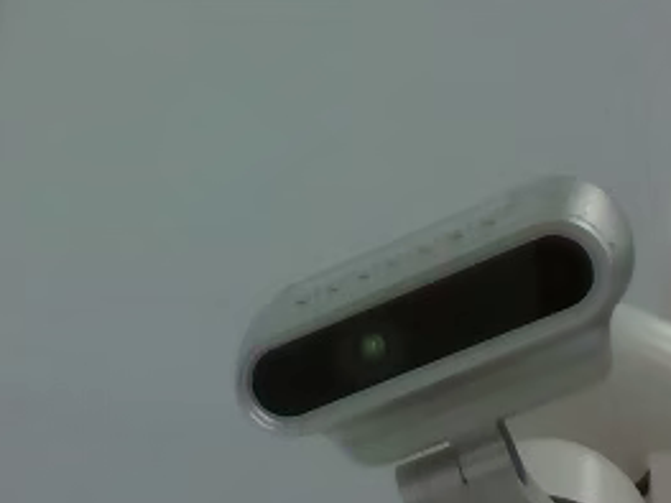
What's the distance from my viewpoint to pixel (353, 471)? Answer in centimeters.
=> 80.8 cm
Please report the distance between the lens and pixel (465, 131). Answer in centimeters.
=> 84.5 cm
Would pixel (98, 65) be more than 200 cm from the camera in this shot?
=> no
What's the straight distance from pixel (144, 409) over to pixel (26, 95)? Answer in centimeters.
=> 19.7 cm
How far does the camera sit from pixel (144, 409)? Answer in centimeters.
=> 82.8 cm
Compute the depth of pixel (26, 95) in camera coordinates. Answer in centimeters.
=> 88.0 cm
